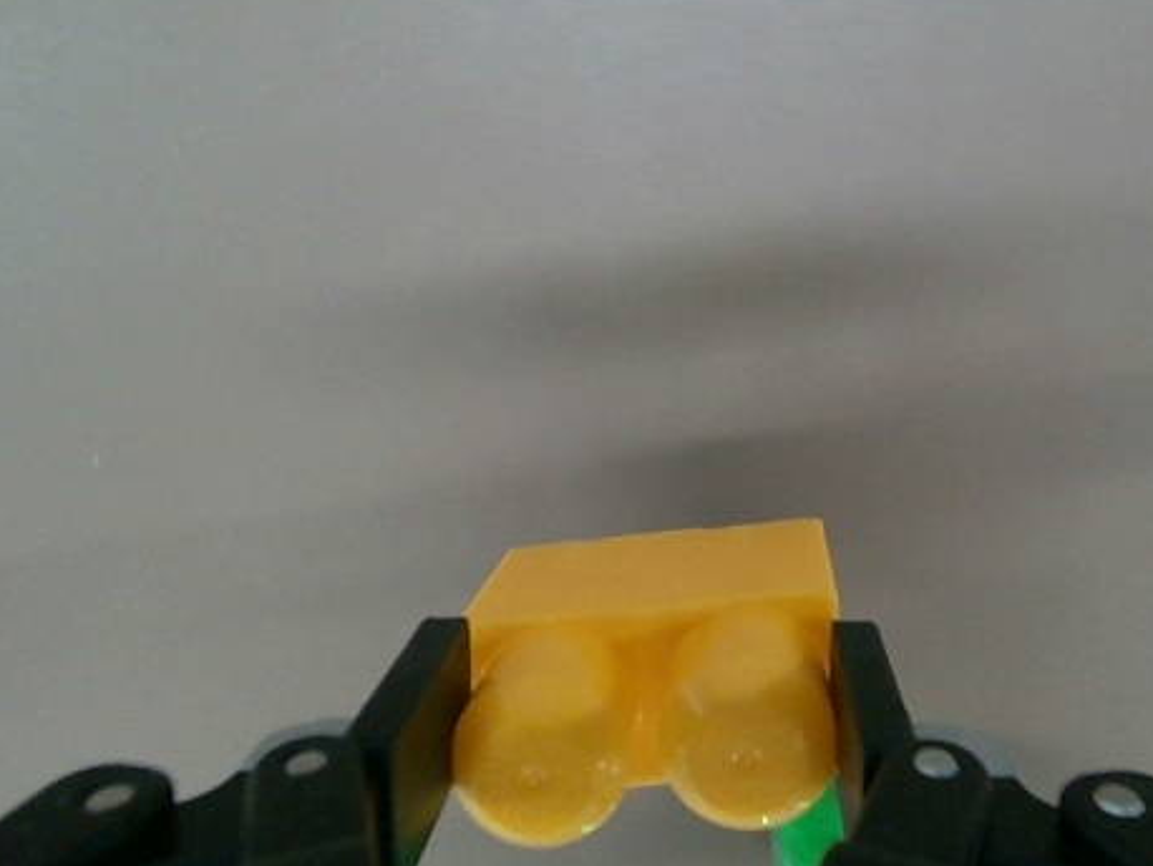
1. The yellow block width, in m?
Around 0.052 meters across.
